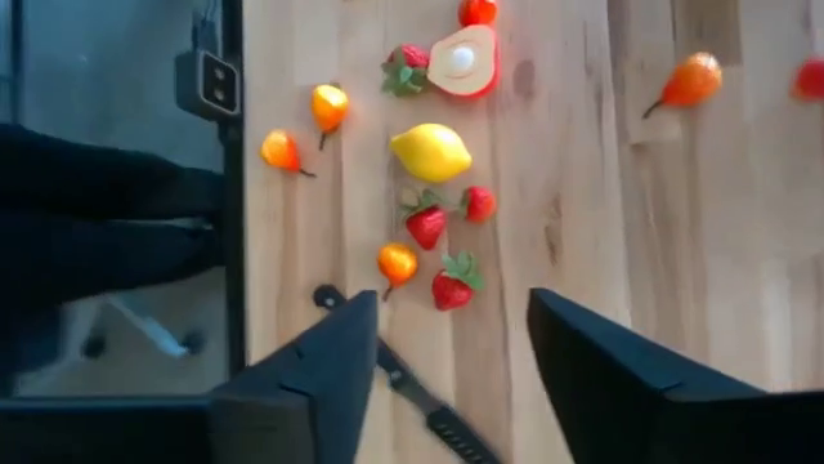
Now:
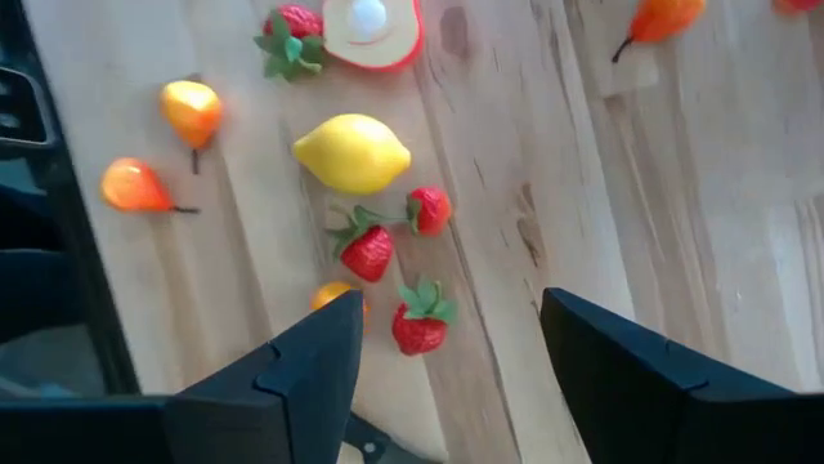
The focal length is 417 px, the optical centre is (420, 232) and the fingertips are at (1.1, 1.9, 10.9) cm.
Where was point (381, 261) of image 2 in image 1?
[434, 233]
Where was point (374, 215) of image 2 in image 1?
[436, 198]
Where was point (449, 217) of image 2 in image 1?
[493, 212]
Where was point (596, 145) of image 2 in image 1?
[619, 179]
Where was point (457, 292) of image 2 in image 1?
[487, 269]
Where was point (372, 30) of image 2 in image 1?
[462, 69]
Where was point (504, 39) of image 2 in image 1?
[559, 88]
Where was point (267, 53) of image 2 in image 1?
[386, 75]
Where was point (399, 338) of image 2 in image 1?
[436, 293]
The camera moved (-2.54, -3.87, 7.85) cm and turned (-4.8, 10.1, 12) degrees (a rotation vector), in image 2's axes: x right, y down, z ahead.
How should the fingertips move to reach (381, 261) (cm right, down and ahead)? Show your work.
Match in image 1: (434, 233)
Lens distortion: small
Without the rotation = (434, 233) rotated by (4.8, -10.1, -12) degrees = (357, 203)
Parallax in y = 203 - 261 = -58 px
Pixels from centre = 203 - 232 = -29 px
Depth = (focal length * move down - pixels from centre * move ahead) / parallax = (417 * (-3.87) - (-29) * 7.85) / (-58) = (-1613.79 - (-227.65)) / (-58) = -1386.14 / (-58) = 23.9 cm
Right of the camera = (x - centre x) * depth / focal length = (381 - 420) * 23.9 / 417 = -2.2 cm
Down from the camera = (y - centre y) * depth / focal length = (261 - 232) * 23.9 / 417 = 1.7 cm
Offset = (right, down, depth) - fingertips = (-2.2, 1.7, 23.9) - (1.1, 1.9, 10.9) = (-3.3, -0.2, 13.0) cm
Between the fingers? no
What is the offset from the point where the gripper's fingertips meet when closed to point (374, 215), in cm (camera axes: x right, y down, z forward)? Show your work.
Match in image 1: (436, 198)
Lens distortion: small
Without the rotation = (436, 198) rotated by (4.8, -10.1, -12) degrees = (351, 167)
Parallax in y = 167 - 215 = -48 px
Pixels from centre = 167 - 232 = -65 px
Depth = (focal length * move down - pixels from centre * move ahead) / parallax = (417 * (-3.87) - (-65) * 7.85) / (-48) = (-1613.79 - (-510.25)) / (-48) = -1103.54 / (-48) = 23.0 cm
Right of the camera = (x - centre x) * depth / focal length = (374 - 420) * 23.0 / 417 = -2.5 cm
Down from the camera = (y - centre y) * depth / focal length = (215 - 232) * 23.0 / 417 = -0.9 cm
Offset = (right, down, depth) - fingertips = (-2.5, -0.9, 23.0) - (1.1, 1.9, 10.9) = (-3.6, -2.8, 12.1) cm
Between the fingers? no
